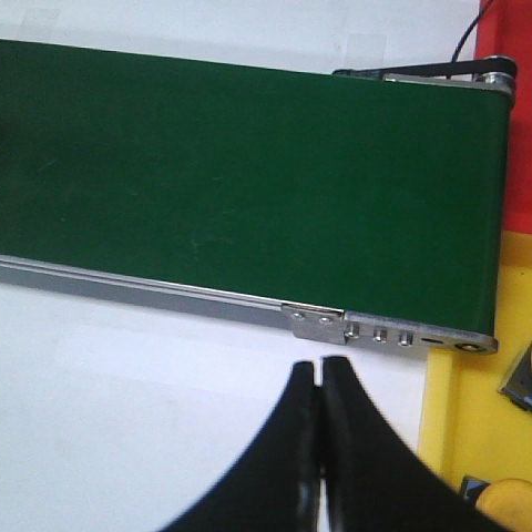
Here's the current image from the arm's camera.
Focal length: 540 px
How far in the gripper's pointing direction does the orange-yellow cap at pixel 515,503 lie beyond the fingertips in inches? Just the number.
3.6
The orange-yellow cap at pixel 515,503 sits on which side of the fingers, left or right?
right
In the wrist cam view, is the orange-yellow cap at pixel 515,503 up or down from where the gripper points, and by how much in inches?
4.6 down
